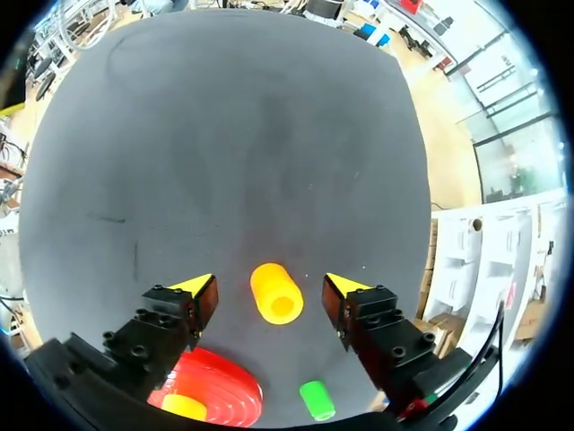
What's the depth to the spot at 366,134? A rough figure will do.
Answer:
The spot at 366,134 sits about 7 inches away.
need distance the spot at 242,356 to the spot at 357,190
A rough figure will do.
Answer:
Somewhere around 8 inches.
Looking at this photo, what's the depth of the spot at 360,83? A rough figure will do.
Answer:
Around 7 inches.
